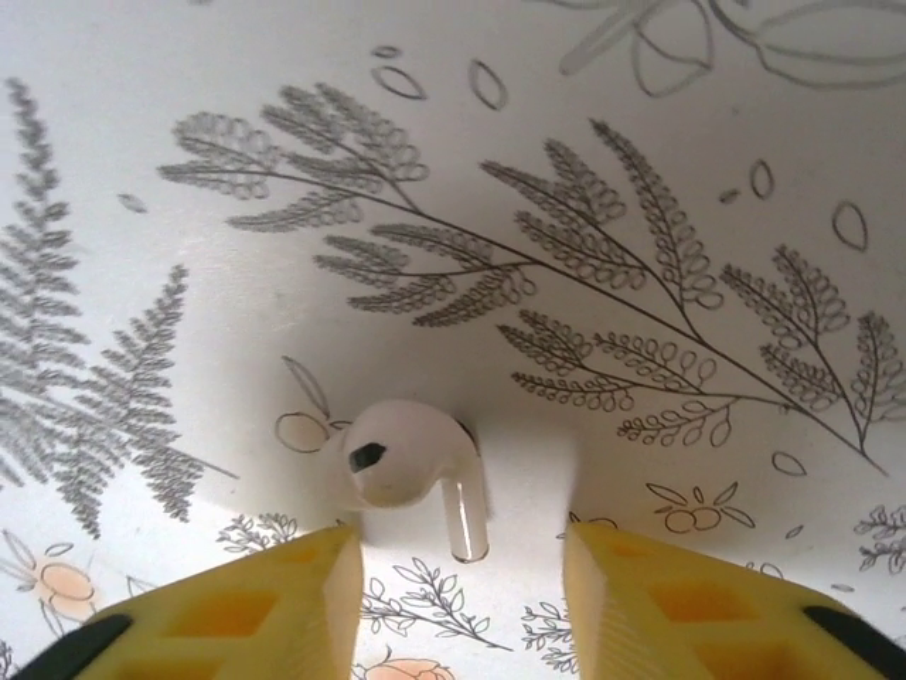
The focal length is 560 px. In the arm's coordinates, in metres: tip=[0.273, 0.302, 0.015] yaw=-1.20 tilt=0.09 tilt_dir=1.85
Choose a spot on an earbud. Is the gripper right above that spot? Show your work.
Earbud: pixel (385, 461)
Where the gripper would land: (465, 537)
Gap right in the image ≈ -0.010 m
Gap up in the image ≈ 0.026 m
Image right, in the arm's axes = (cos(yaw), sin(yaw)) = (cos(-1.20), sin(-1.20)) = (0.362, -0.932)
Image up, in the arm's axes = (-sin(yaw), cos(yaw)) = (0.932, 0.362)
Move = gap right × image right + gap up × image up = -0.010 × (0.362, -0.932) + 0.026 × (0.932, 0.362) = (0.021, 0.019) m
Goal = tip + move = (0.273, 0.302) + (0.021, 0.019) = (0.294, 0.321) m
Length of the move = √(0.021² + 0.019²) = 0.028 m
Lined up (within 0.02 m)? 0.028 ≥ 0.02, so no
